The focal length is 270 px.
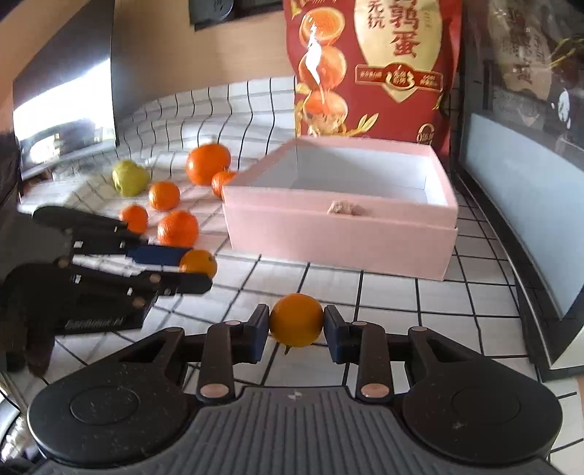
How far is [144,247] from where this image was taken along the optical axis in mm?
178

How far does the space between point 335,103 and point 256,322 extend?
13.35 inches

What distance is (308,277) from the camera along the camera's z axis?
0.228m

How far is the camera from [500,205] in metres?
0.218

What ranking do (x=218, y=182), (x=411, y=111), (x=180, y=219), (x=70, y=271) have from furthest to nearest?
(x=218, y=182) > (x=411, y=111) > (x=180, y=219) > (x=70, y=271)

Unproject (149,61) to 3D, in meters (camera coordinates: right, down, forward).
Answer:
(-0.346, -0.438, 0.461)

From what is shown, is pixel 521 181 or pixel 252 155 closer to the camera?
pixel 521 181

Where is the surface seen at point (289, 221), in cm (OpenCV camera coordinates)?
(-0.5, -2.1, 22.3)

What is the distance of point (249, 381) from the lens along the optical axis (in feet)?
0.499

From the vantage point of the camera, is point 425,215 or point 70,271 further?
point 425,215

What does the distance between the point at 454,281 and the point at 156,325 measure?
0.251 meters

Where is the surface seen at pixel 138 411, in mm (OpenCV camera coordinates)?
(-34, 35, 43)

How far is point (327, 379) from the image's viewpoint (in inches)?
5.90

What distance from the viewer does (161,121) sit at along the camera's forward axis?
1.642ft

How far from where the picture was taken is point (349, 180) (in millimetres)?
371

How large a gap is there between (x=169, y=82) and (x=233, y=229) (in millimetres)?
485

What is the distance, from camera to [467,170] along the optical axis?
31.4cm

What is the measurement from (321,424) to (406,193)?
0.341 m

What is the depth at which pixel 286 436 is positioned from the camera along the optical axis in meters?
0.044

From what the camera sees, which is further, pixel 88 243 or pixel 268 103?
pixel 268 103

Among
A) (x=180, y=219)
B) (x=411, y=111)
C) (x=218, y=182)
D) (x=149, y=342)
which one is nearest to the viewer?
(x=149, y=342)

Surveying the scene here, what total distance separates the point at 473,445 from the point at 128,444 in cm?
6.5

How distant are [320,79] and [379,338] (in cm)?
37.3
